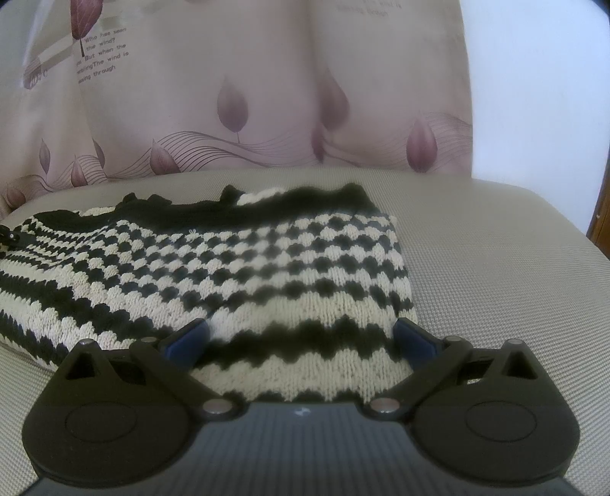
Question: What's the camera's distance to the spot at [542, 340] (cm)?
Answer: about 14.6 cm

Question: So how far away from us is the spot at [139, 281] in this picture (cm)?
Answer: about 16.1 cm

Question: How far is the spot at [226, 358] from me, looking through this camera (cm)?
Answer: about 12.5 cm

